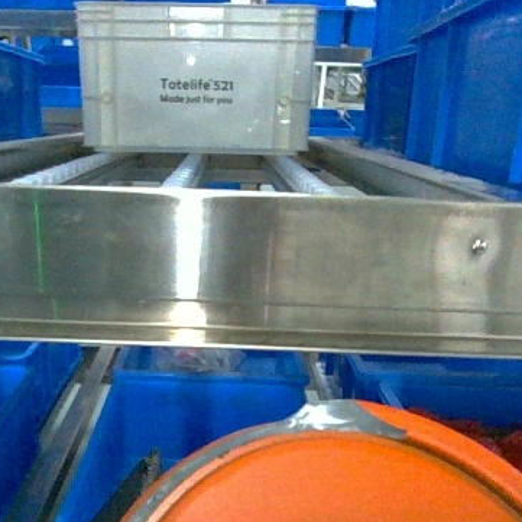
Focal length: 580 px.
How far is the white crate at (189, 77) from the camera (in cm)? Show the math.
True size ≈ 36.6 cm
Endpoints: (81, 76), (311, 80)
Size in pixels = sqrt((311 - 81)^2 + (80 - 76)^2) = 230 px
Depth = focal length * true size / size in pixels = 580 * 36.6 / 230 = 92.3 cm
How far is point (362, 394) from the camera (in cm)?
103.2
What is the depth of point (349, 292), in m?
0.355
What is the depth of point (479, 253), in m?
0.340
